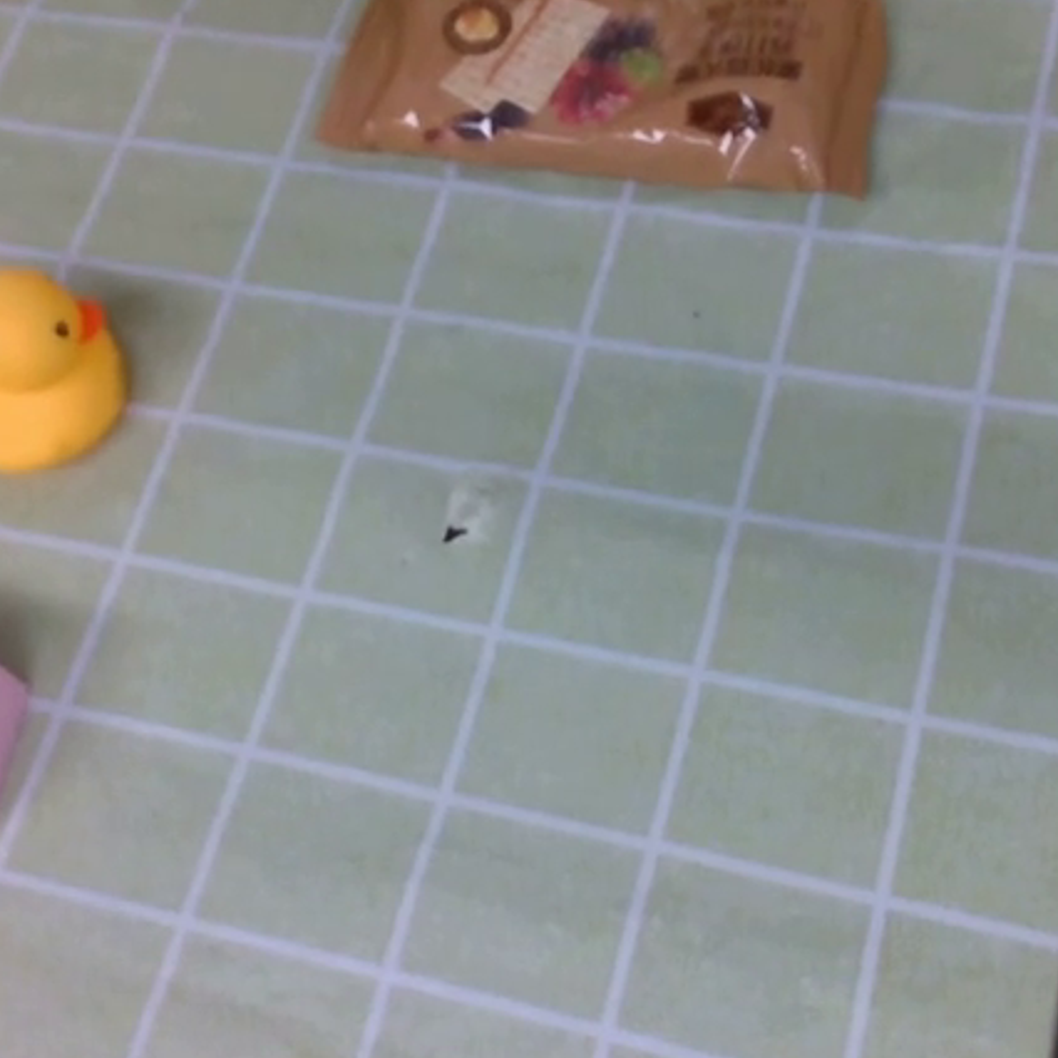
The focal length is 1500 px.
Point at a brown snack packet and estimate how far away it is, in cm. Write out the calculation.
Pixel: (582, 73)
Edges: (342, 58), (880, 90)
Size in the image = √((880 − 342)² + (90 − 58)²) = 539 px
Actual size ≈ 14.1 cm
Distance = focal length × actual size ÷ size in the image = 1500 × 14.1 ÷ 539 = 39.2 cm
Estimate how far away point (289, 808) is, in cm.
33.5
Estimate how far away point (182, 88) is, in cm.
42.4
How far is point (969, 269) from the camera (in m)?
0.362
